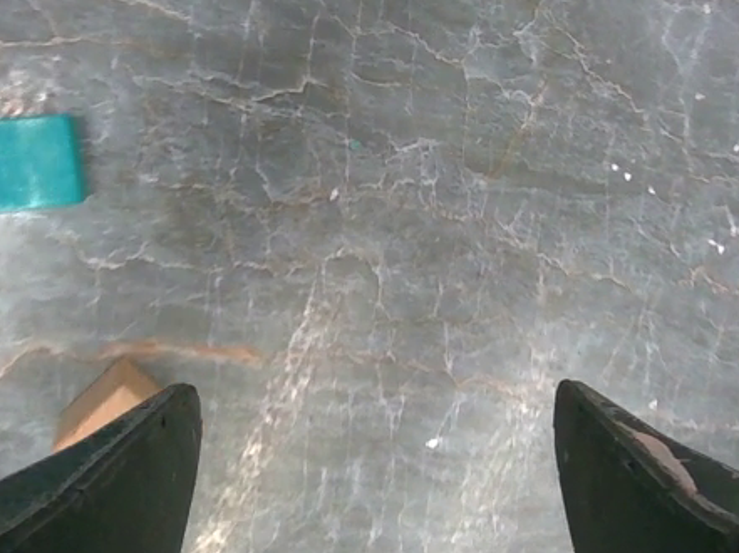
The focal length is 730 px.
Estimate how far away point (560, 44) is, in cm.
26.8
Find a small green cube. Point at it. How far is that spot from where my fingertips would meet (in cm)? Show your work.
Where the fingertips would meet: pixel (373, 401), depth ≈ 14.9 cm
Small green cube: pixel (29, 153), depth ≈ 19.7 cm
Ahead = object depth - fingertip depth = 19.7 - 14.9 = 4.8 cm
Right of the fingertips ≈ -9.5 cm
Down from the fingertips ≈ -6.2 cm
Straight-line distance = √(ahead² + right² + down²) = √(4.8² + (-9.5)² + (-6.2)²) = 12.3 cm
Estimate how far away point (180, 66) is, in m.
0.228
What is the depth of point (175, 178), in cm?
23.5
